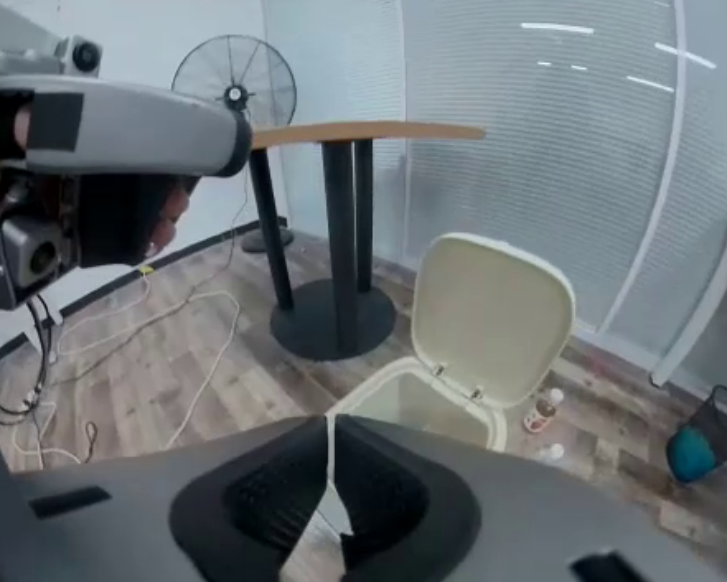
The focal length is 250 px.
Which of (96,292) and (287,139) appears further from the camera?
(96,292)

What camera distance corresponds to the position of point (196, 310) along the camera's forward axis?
1074 millimetres

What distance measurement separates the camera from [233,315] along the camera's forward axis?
3.478ft

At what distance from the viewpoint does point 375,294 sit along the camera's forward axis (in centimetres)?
120.9

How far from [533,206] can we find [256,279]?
1.39 m

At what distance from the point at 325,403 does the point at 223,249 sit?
1.42 m

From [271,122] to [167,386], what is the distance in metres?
1.56

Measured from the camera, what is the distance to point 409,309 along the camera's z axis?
3.770ft

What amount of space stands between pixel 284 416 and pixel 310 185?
58.30 inches

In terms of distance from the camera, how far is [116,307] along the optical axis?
1.05 metres

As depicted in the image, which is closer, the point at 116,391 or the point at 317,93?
the point at 116,391

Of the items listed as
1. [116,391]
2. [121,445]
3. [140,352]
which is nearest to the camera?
[121,445]

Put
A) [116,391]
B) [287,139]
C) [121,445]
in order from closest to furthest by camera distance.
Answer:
1. [287,139]
2. [121,445]
3. [116,391]

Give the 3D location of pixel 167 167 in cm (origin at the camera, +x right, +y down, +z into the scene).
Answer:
(-6.5, -4.3, 6.4)

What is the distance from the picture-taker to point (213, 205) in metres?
1.58

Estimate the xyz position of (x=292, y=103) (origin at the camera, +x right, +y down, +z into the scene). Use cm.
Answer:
(-40.9, -117.9, 130.2)

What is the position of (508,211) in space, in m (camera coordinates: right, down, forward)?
(0.632, -0.339, 1.002)

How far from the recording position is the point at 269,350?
2.966 ft

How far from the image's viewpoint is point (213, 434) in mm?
609

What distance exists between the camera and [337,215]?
64.5cm

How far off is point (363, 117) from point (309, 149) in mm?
486

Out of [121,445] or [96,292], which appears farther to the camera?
[96,292]

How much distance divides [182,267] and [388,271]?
1.35 m
